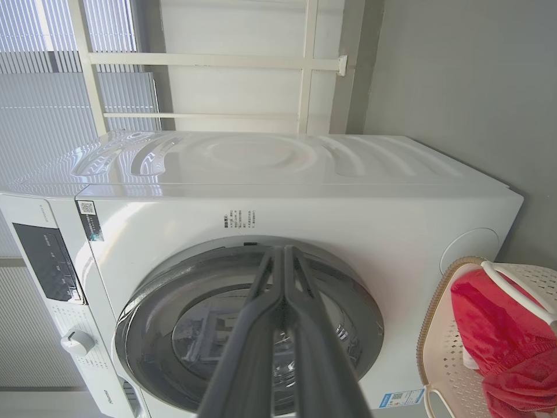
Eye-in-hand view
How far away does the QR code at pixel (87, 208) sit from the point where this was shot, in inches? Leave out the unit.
14.9

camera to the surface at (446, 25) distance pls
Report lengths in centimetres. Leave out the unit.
63.6

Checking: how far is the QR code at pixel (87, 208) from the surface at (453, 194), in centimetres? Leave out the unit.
53.1

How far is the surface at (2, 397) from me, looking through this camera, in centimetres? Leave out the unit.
170.2

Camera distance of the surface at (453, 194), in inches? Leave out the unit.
17.0

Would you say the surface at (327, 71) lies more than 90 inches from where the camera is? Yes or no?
No

